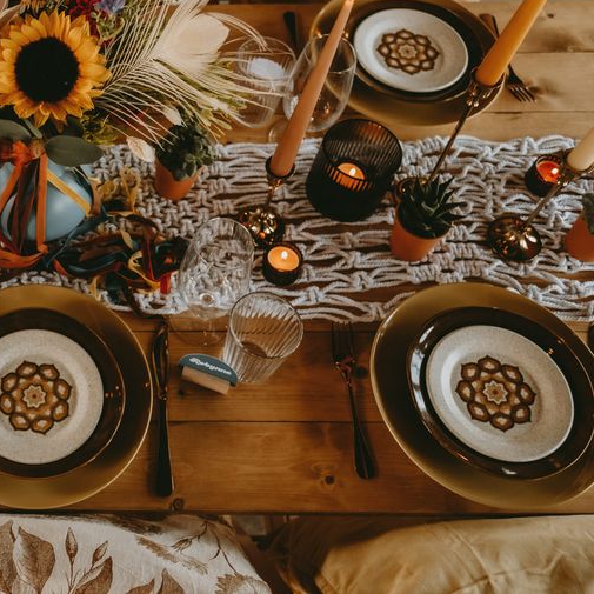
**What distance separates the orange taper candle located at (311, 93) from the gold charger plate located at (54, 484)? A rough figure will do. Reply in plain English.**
The direct distance between the orange taper candle located at (311, 93) and the gold charger plate located at (54, 484) works out to 0.6 m.

